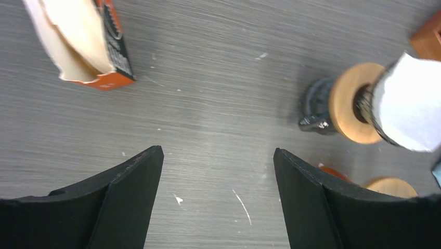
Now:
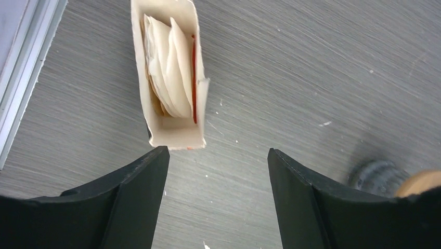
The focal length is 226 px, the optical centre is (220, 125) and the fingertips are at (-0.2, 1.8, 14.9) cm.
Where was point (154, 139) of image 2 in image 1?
[65, 74]
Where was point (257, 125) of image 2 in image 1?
[195, 71]
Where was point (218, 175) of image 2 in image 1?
[170, 126]
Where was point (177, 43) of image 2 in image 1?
out of view
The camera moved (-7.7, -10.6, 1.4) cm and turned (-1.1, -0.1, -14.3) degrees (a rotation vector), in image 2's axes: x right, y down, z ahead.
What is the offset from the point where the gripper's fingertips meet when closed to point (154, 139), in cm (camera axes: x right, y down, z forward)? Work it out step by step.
In image 1: (65, 74)
Lens distortion: small
Without the rotation = (65, 74) rotated by (1.1, 0.1, 14.3) degrees = (83, 33)
Shift in y = 33 − 139 = -106 px
Pixels from centre = 33 − 125 = -92 px
Depth = (focal length × move down − pixels from centre × move ahead) / shift = (226 × (-10.6) − (-92) × 1.4) / (-106) = (-2395.6 − (-128.8)) / (-106) = -2266.8 / (-106) = 21.4 cm
Right of the camera = (x − centre x) × depth / focal length = (154 − 220) × 21.4 / 226 = -6.2 cm
Down from the camera = (y − centre y) × depth / focal length = (139 − 125) × 21.4 / 226 = 1.3 cm
From the fingertips = (right, down, depth) − fingertips = (-6.2, 1.3, 21.4) − (-0.2, 1.8, 14.9) = (-6.0, -0.5, 6.5) cm
Would closing now pinch that exact spot? no
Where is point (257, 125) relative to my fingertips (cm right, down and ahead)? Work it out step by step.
In image 1: (195, 71)
Lens distortion: small
Without the rotation = (195, 71) rotated by (1.1, 0.1, 14.3) degrees = (210, 62)
Shift in y = 62 − 125 = -63 px
Pixels from centre = 62 − 125 = -63 px
Depth = (focal length × move down − pixels from centre × move ahead) / shift = (226 × (-10.6) − (-63) × 1.4) / (-63) = (-2395.6 − (-88.2)) / (-63) = -2307.4 / (-63) = 36.6 cm
Right of the camera = (x − centre x) × depth / focal length = (257 − 220) × 36.6 / 226 = 6.0 cm
Down from the camera = (y − centre y) × depth / focal length = (125 − 125) × 36.6 / 226 = 0.0 cm
From the fingertips = (right, down, depth) − fingertips = (6.0, 0.0, 36.6) − (-0.2, 1.8, 14.9) = (6.2, -1.8, 21.7) cm
Would closing now pinch that exact spot? no
